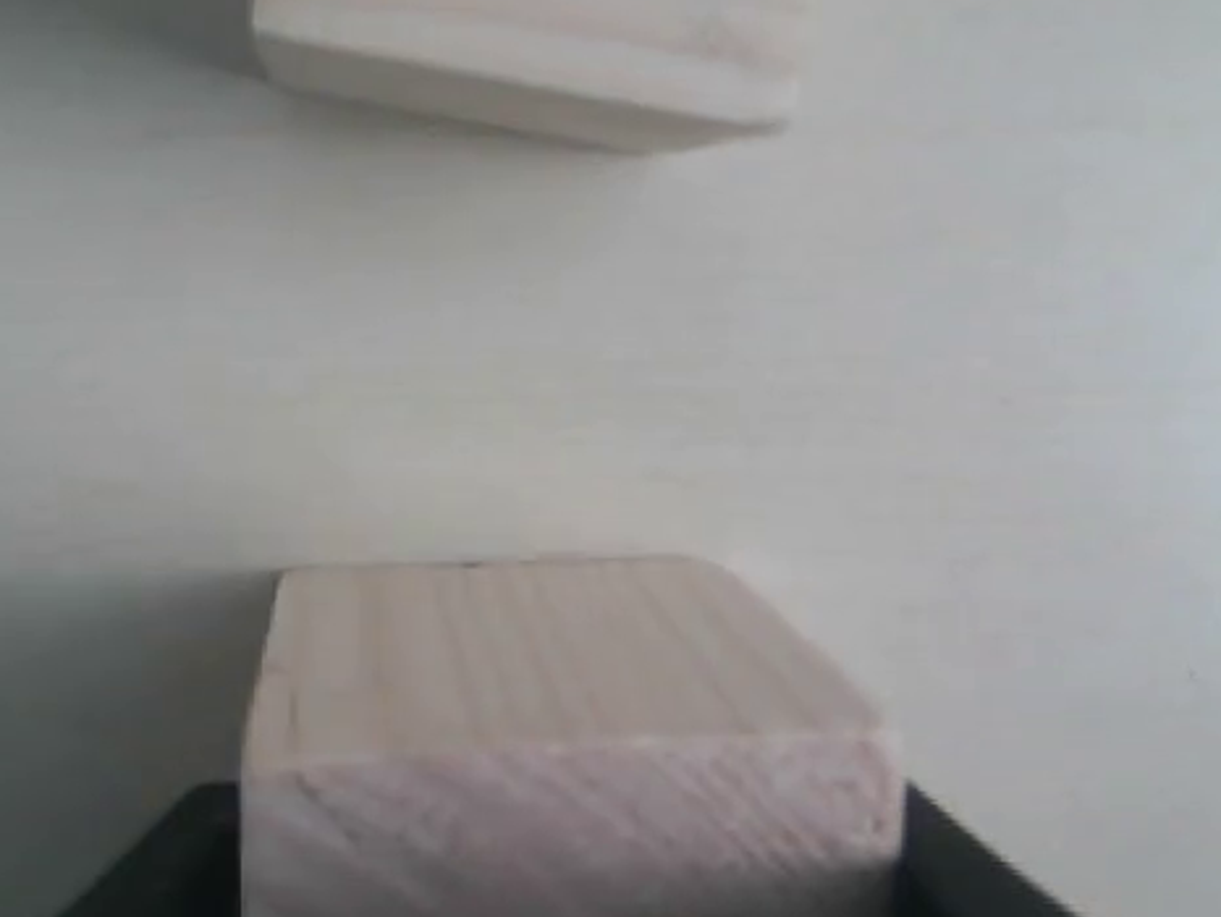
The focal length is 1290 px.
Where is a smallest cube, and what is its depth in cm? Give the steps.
Location: (520, 40)
Edge pixels: (255, 41), (797, 41)
Apparent span = 797 − 255 = 542 px
Actual span ≈ 4.0 cm
Distance = focal length × actual span ÷ apparent span = 1290 × 4.0 ÷ 542 = 9.5 cm
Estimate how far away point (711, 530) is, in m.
0.144
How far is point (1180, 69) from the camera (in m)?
0.140
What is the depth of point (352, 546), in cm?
13.9
